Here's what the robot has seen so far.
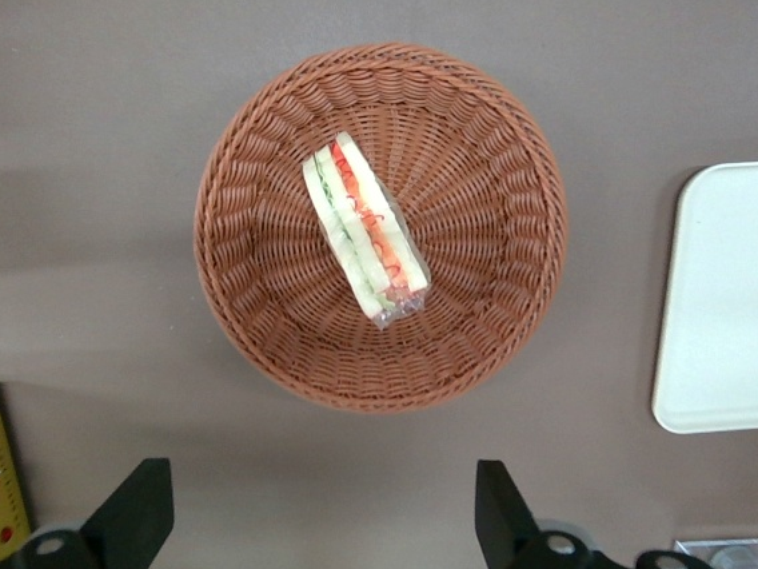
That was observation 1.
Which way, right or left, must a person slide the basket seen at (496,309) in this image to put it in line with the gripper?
left
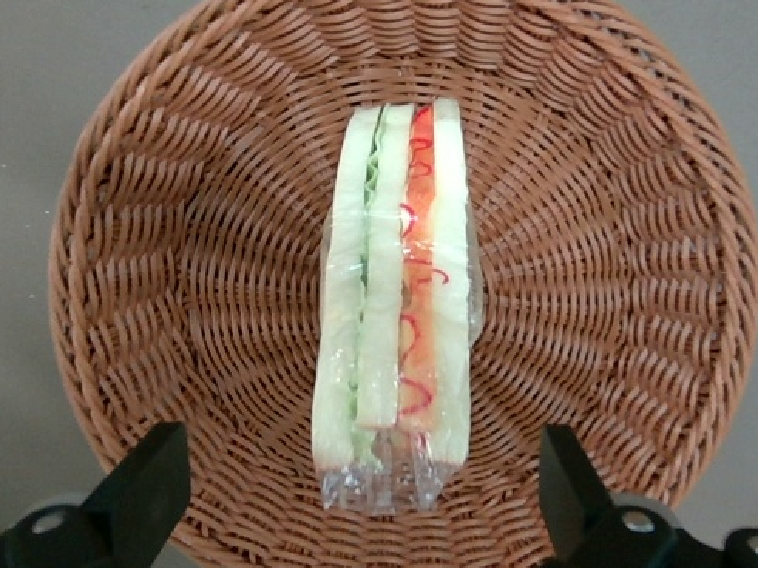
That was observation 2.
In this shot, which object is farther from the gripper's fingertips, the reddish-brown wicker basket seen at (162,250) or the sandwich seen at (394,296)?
reddish-brown wicker basket
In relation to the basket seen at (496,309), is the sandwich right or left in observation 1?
left
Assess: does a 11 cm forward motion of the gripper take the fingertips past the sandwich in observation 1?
No
